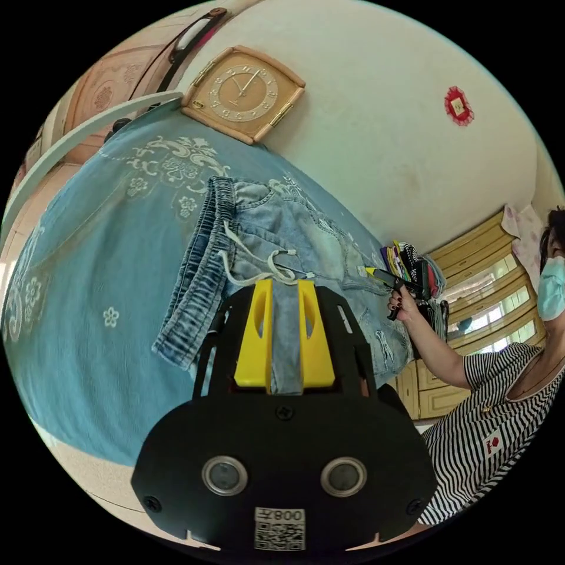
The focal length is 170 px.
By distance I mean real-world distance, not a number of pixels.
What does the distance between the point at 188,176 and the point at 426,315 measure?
156.8cm

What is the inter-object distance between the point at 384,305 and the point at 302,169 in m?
0.942

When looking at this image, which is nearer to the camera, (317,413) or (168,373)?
(317,413)

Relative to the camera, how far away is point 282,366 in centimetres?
28.4

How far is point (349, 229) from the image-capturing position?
0.937 m

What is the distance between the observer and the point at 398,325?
93.9 centimetres

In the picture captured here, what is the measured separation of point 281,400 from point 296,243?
423 millimetres

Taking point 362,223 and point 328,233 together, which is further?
point 362,223

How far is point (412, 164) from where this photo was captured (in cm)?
73.2

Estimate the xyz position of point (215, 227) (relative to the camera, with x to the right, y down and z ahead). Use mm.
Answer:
(-134, -116, 290)

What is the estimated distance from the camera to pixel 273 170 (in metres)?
0.607

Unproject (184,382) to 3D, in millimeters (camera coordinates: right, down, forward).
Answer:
(-143, 133, 186)

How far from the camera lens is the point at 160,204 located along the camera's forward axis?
0.252 meters

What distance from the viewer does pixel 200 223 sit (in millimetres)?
289

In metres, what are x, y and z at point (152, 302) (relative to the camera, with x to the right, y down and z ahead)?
(-0.197, 0.021, 0.198)

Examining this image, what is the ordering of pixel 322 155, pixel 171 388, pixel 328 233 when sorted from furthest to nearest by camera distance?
pixel 322 155 > pixel 328 233 > pixel 171 388

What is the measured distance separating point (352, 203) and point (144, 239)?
125.8 centimetres

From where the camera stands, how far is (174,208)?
27.3cm

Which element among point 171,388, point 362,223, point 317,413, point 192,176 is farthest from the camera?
point 362,223

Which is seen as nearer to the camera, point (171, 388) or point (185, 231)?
point (171, 388)

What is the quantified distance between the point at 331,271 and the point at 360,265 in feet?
1.410

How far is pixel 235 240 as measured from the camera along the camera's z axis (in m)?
0.305

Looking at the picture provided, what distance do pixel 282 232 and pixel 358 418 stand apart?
1.412 feet
